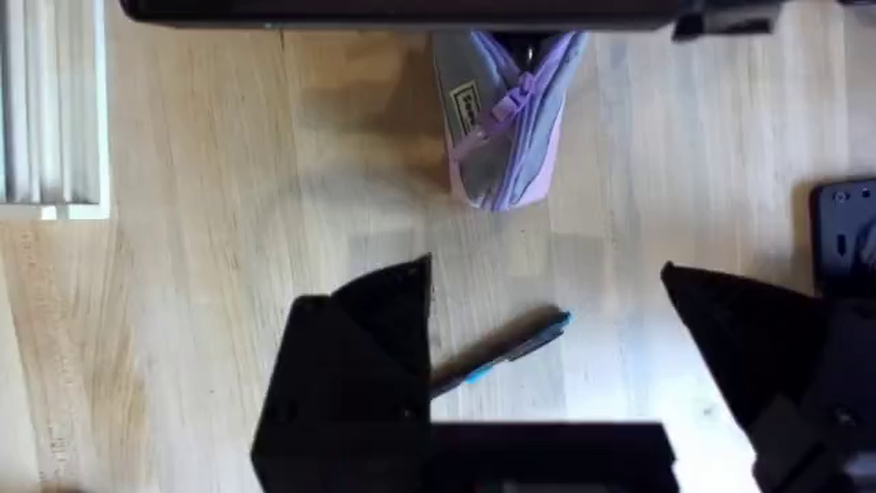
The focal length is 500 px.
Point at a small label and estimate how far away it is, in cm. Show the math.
Location: (467, 97)
Edge pixels: (461, 85), (474, 126)
Apparent size = sqrt((474 - 461)**2 + (126 - 85)**2) = 43 px
Actual size ~ 2.7 cm
Depth = focal length * actual size / apparent size = 500 * 2.7 / 43 = 31.4 cm
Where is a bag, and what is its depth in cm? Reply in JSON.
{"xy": [503, 97], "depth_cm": 28.1}
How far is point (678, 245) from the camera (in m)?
0.381
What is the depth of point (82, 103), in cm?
36.1
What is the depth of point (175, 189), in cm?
37.4
